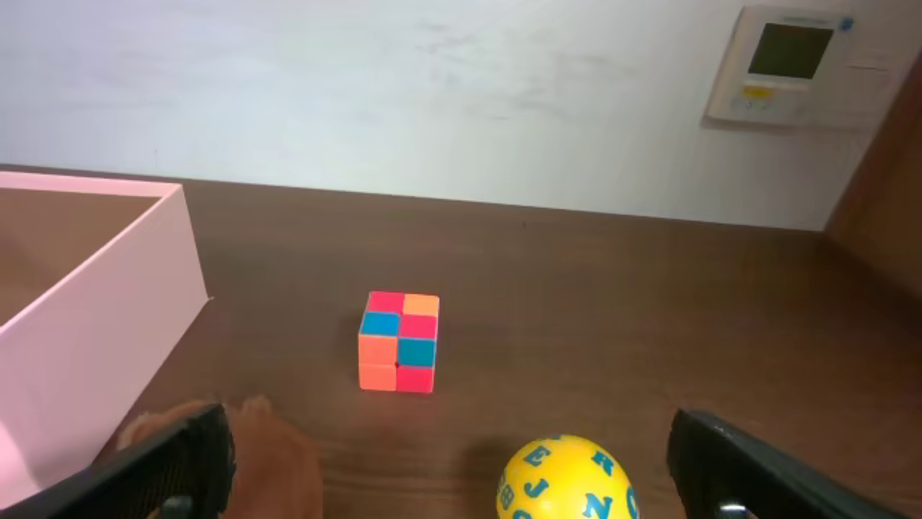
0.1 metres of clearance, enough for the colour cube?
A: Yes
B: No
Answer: A
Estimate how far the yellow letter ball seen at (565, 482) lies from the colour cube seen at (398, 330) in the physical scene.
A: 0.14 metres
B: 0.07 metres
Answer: A
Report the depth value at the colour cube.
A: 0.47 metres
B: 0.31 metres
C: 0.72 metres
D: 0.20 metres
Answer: B
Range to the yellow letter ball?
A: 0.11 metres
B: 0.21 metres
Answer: B
